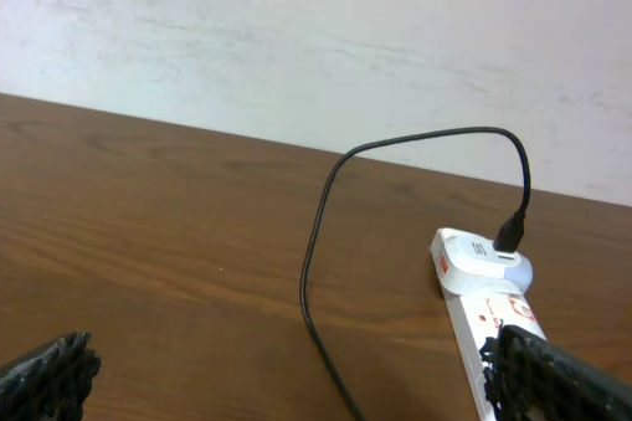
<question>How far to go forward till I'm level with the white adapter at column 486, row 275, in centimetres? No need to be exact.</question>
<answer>Close to 20 centimetres.</answer>
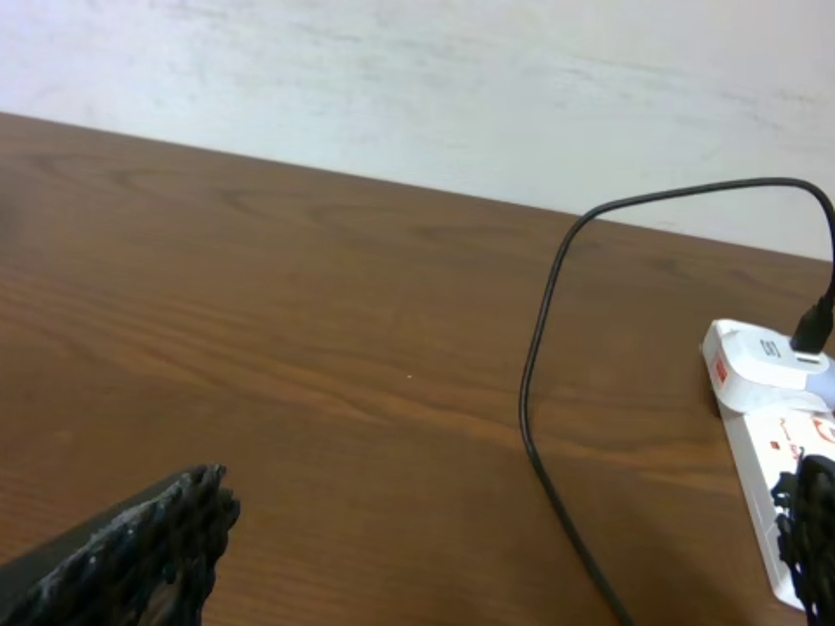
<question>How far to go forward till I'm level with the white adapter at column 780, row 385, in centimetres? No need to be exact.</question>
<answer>Close to 20 centimetres.</answer>
